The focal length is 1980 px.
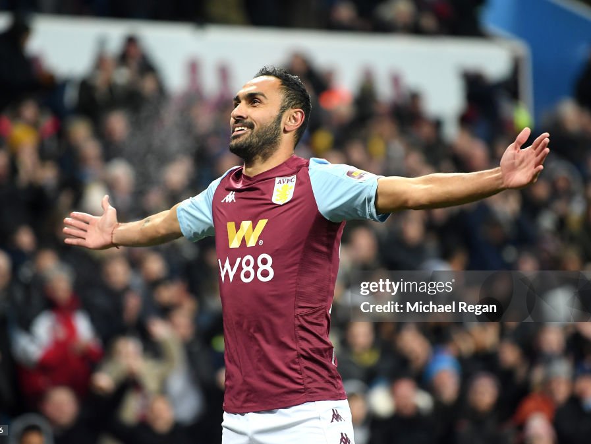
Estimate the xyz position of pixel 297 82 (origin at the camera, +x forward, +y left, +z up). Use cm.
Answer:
(1025, -1, 72)

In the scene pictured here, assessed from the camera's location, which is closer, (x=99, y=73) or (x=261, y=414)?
(x=261, y=414)

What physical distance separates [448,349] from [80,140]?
4639 mm

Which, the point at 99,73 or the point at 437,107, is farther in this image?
the point at 437,107

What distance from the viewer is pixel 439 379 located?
20.2 m

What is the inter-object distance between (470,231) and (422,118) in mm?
3529

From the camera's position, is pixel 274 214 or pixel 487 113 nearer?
pixel 274 214

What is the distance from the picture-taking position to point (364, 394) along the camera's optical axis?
1950 cm

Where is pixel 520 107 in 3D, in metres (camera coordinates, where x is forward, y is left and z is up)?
(31.16, -3.53, 1.79)

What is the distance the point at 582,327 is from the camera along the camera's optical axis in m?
22.4

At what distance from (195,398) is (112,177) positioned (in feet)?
10.6

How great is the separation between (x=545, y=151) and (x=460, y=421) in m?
11.9

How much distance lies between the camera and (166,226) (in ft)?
35.6

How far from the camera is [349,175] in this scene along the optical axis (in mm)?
9197

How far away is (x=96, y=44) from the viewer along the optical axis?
2522cm

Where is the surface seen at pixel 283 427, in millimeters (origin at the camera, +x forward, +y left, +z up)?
(9086, 54, -943)

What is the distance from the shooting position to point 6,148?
819 inches

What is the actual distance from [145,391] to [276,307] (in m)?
9.04

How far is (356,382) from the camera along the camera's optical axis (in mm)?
19550

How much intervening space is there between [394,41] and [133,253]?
1003 centimetres

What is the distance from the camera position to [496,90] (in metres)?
30.1

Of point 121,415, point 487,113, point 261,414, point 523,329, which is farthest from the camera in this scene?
point 487,113

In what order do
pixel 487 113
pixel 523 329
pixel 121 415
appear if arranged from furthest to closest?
pixel 487 113
pixel 523 329
pixel 121 415
